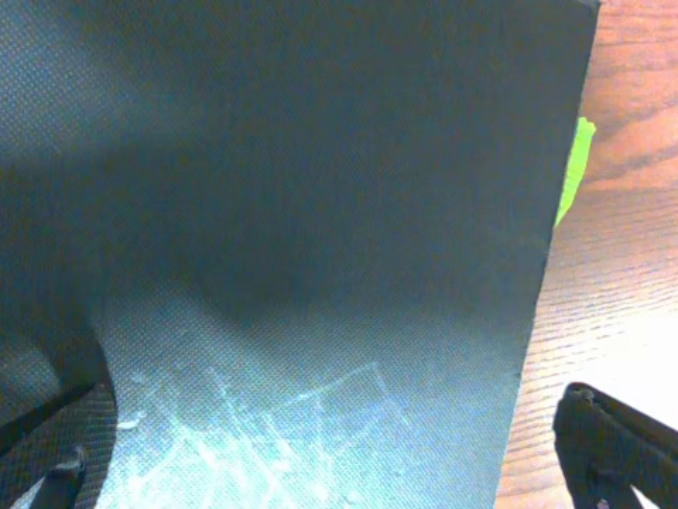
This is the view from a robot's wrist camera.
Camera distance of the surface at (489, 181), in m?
0.124 m
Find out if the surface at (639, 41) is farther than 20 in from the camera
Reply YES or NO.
NO
